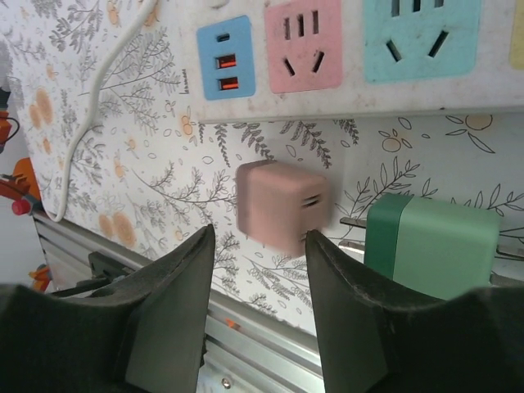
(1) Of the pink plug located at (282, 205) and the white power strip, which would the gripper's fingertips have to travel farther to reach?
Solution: white power strip
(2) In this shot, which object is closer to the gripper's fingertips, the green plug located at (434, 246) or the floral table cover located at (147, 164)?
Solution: green plug
